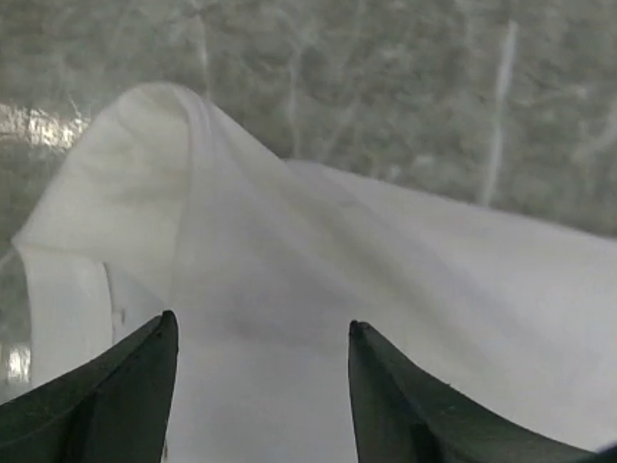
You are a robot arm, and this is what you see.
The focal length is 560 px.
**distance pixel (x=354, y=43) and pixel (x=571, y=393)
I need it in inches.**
7.3 in

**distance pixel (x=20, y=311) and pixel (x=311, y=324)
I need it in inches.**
4.4 in

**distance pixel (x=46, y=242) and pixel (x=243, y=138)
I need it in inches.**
3.2 in

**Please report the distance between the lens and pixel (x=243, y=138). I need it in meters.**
0.217 m

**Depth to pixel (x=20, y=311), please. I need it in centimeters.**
20.2 cm

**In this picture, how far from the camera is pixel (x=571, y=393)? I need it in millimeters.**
263 mm

